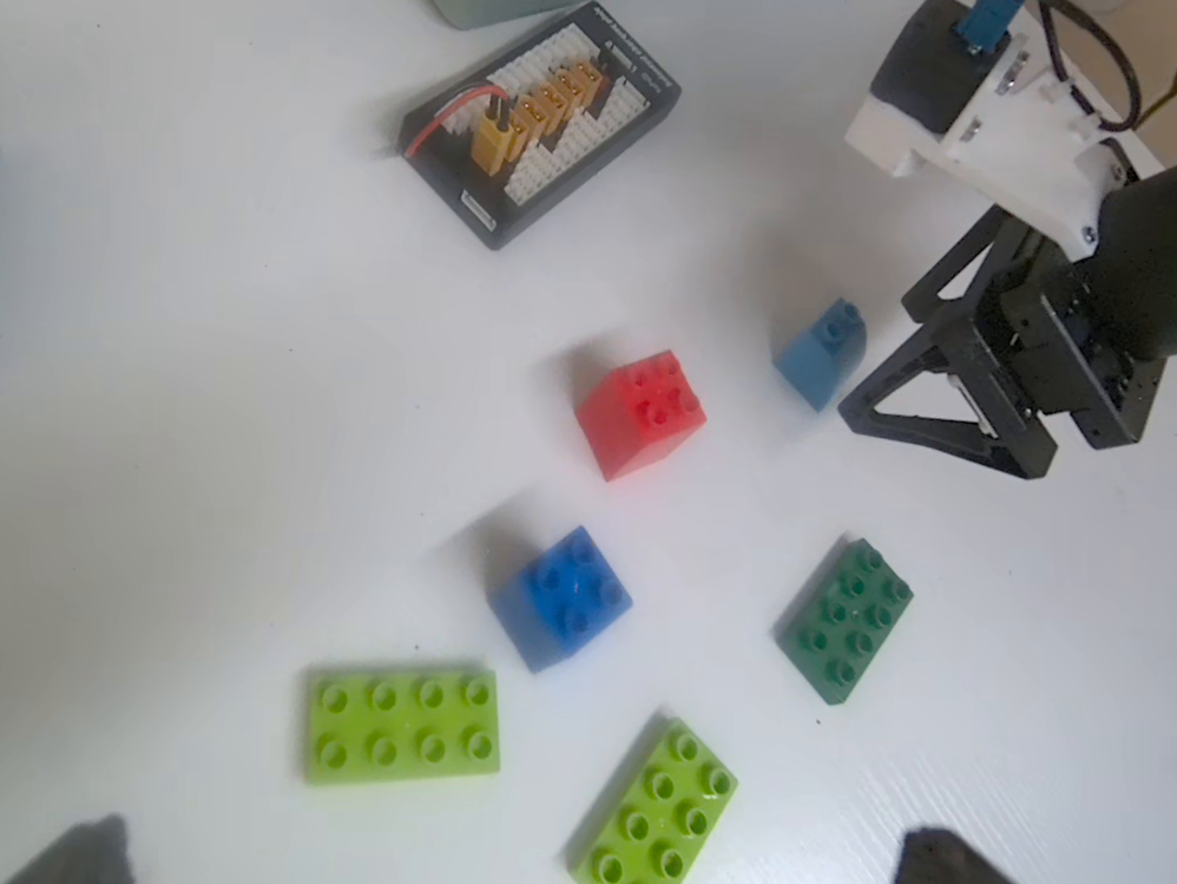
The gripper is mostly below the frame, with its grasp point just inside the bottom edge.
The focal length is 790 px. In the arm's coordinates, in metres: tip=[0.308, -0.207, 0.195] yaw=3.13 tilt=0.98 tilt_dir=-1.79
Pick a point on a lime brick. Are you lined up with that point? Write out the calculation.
Lime brick: at (402, 722)
Where the gripper would land if it went straight down: (348, 859)
Gap right in the picture ≈ 0.014 m
Gap up in the picture ≈ 0.037 m
Picture right, in the arm's axes = (cos(yaw), sin(yaw)) = (cos(3.13), sin(3.13)) = (-1.000, 0.012)
Picture up, in the arm's axes = (-sin(yaw), cos(yaw)) = (-0.012, -1.000)
Move = gap right × picture right + gap up × picture up = 0.014 × (-1.000, 0.012) + 0.037 × (-0.012, -1.000) = (-0.014, -0.037) m
New position = tip + move = (0.308, -0.207) + (-0.014, -0.037) = (0.294, -0.244) m
Distance to move = √((-0.014)² + (-0.037)²) = 0.040 m
Lined up (within 0.02 m)? 0.040 ≥ 0.02, so no
